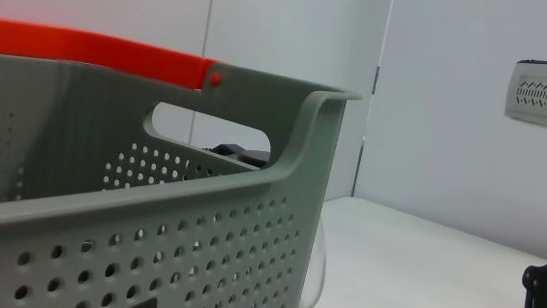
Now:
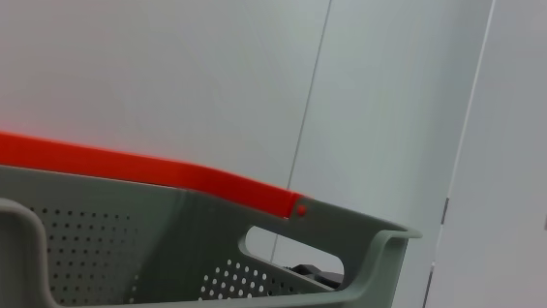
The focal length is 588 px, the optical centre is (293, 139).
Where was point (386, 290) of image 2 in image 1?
[322, 163]
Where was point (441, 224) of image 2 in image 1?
[372, 94]
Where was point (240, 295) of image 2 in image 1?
[151, 183]
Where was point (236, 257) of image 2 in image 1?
[142, 140]
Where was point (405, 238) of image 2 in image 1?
[342, 100]
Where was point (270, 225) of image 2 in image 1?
[181, 99]
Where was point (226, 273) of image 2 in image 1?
[131, 159]
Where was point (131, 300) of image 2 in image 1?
[17, 197]
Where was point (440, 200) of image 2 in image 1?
[370, 69]
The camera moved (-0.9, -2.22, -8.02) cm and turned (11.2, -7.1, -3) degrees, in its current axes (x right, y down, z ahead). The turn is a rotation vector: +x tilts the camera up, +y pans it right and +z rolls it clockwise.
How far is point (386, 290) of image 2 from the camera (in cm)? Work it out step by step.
Match in image 1: (322, 163)
Lens distortion: small
With the camera's turn undone = (322, 163) rotated by (-11.2, 7.1, 3) degrees = (393, 285)
Disparity in x = 393 − 386 = 7 px, too small to triangulate
Depth ≈ 36.9 cm
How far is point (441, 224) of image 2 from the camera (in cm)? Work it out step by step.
Match in image 1: (372, 94)
Lens distortion: small
With the camera's turn undone = (372, 94) rotated by (-11.2, 7.1, 3) degrees = (448, 216)
Disparity in y = 216 − 224 = -8 px, too small to triangulate
Depth ≈ 97.2 cm
